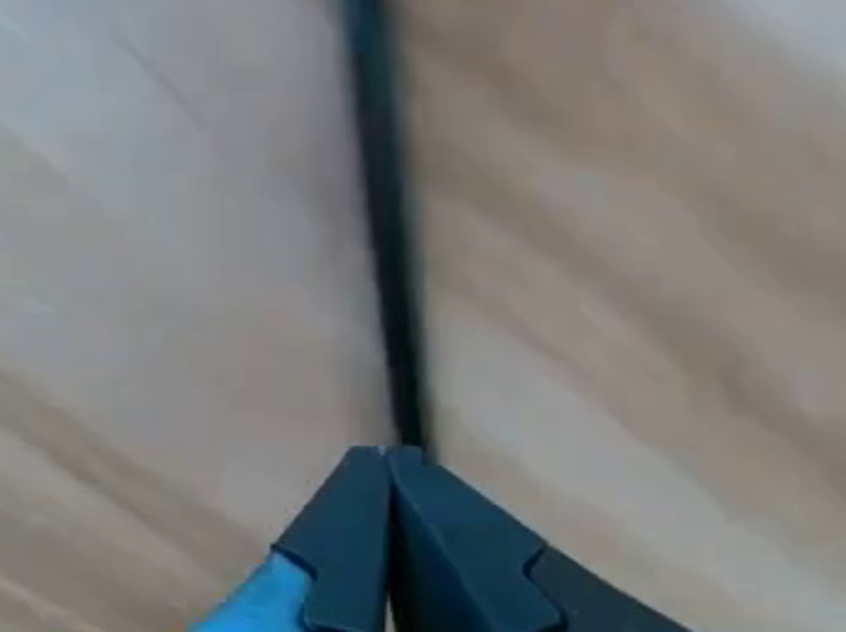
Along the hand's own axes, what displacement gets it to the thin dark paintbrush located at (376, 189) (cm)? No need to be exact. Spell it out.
Left: zero centimetres, up: three centimetres, forward: three centimetres.

